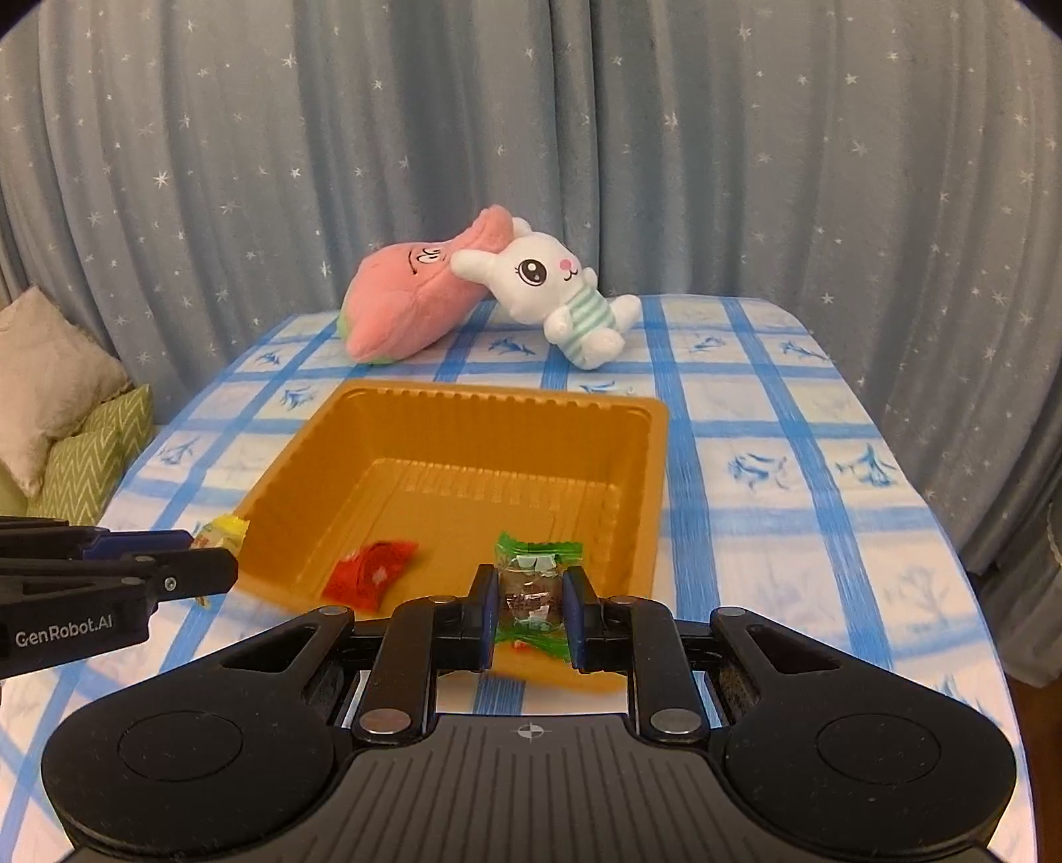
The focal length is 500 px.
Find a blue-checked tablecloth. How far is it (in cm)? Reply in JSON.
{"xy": [796, 465], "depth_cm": 37.7}
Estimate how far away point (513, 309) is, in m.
0.470
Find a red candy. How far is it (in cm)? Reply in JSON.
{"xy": [368, 571], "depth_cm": 30.2}
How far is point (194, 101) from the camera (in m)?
0.541
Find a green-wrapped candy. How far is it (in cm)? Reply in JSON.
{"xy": [535, 585], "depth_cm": 12.9}
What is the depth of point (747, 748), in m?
0.049
